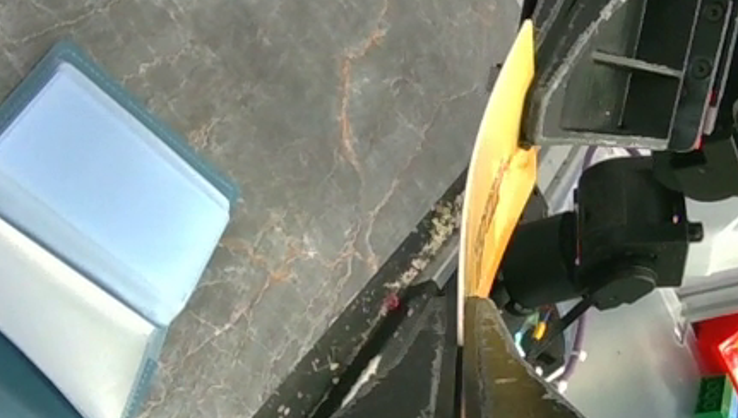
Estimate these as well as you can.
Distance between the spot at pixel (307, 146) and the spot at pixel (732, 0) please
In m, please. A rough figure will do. Around 0.26 m, point to point.
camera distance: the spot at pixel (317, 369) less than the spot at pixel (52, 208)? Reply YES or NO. NO.
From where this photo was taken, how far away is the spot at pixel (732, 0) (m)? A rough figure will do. Around 0.23 m.
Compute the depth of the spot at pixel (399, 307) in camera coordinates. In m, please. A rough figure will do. Looks like 0.47 m.
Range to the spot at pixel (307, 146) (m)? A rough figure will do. 0.44 m from the camera.
